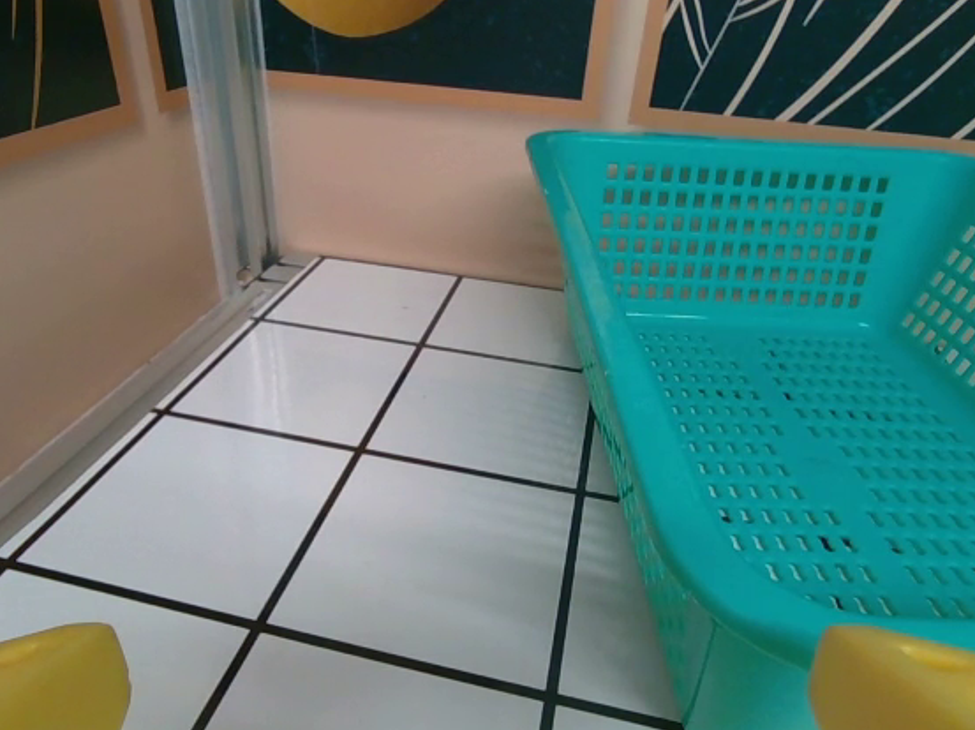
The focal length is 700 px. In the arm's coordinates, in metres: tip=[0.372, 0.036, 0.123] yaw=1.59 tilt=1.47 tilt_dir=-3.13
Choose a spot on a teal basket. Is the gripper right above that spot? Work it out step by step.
Teal basket: pixel (813, 418)
Going straight down, the gripper lands: below the image
Offset right in the image ≈ 0.181 m
Offset up in the image ≈ 0.231 m
Image right, in the arm's axes = (cos(yaw), sin(yaw)) = (cos(1.59), sin(1.59)) = (-0.019, 1.000)
Image up, in the arm's axes = (-sin(yaw), cos(yaw)) = (-1.000, -0.019)
Move = offset right · image right + offset up · image up = 0.181 · (-0.019, 1.000) + 0.231 · (-1.000, -0.019) = (-0.234, 0.177) m
Goal = tip + move = (0.372, 0.036) + (-0.234, 0.177) = (0.138, 0.213) m
Distance to move = √((-0.234)² + 0.177²) = 0.293 m
Lined up (within 0.02 m)? 0.293 ≥ 0.02, so no
